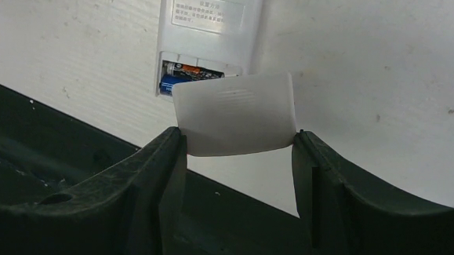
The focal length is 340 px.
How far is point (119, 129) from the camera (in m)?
0.234
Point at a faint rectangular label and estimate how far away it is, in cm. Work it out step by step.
Pixel: (203, 13)
Endpoints: (173, 7), (242, 20)
Size in pixels = √((242 − 173)² + (20 − 7)²) = 70 px
Physical size ≈ 3.8 cm
Depth = focal length × physical size ÷ size in pixels = 340 × 3.8 ÷ 70 = 18.5 cm
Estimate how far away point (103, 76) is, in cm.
22.1
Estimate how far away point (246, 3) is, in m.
0.179
